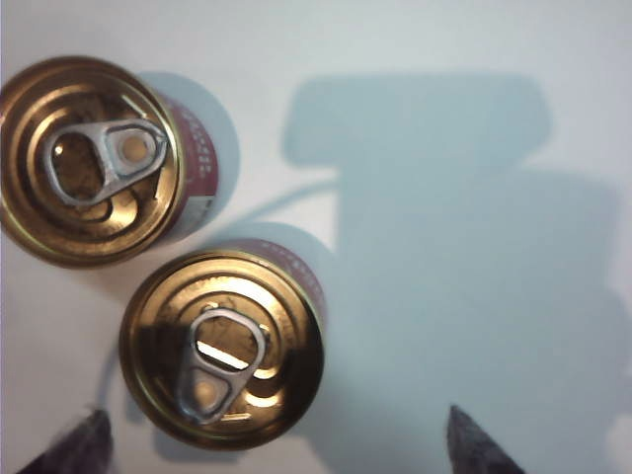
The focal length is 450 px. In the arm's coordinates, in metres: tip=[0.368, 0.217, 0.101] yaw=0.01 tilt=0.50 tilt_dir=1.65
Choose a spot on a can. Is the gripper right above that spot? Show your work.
Can: pixel (109, 162)
Where the gripper would land: (292, 370)
Error right in the image ≈ -0.048 m
Error up in the image ≈ 0.053 m
Image right, in the arm's axes = (cos(yaw), sin(yaw)) = (cos(0.01), sin(0.01)) = (1.000, 0.010)
Image up, in the arm's axes = (-sin(yaw), cos(yaw)) = (-0.010, 1.000)
Move = error right × image right + error up × image up = -0.048 × (1.000, 0.010) + 0.053 × (-0.010, 1.000) = (-0.049, 0.053) m
New position = tip + move = (0.368, 0.217) + (-0.049, 0.053) = (0.319, 0.270) m
Distance to move = √((-0.049)² + 0.053²) = 0.072 m
Lined up (within 0.02 m)? 0.072 ≥ 0.02, so no
